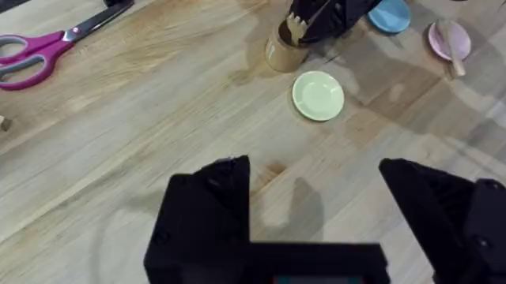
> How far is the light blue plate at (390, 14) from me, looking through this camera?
49.0 cm
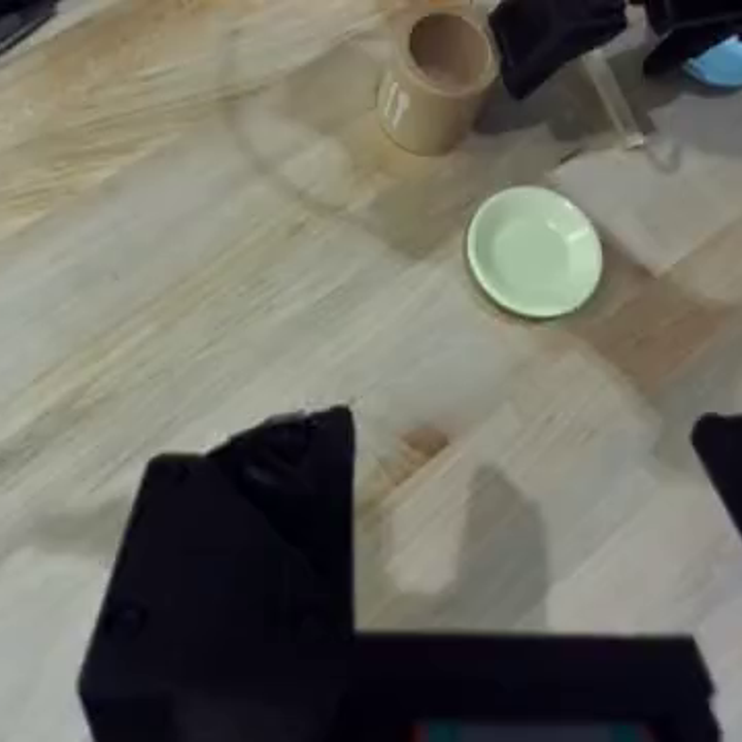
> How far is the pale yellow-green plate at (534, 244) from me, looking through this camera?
43.4 cm
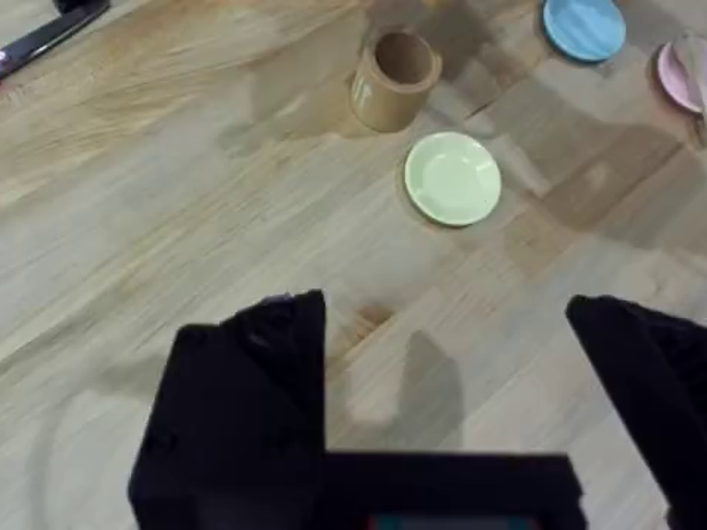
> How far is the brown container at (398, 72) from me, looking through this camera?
41.8 cm
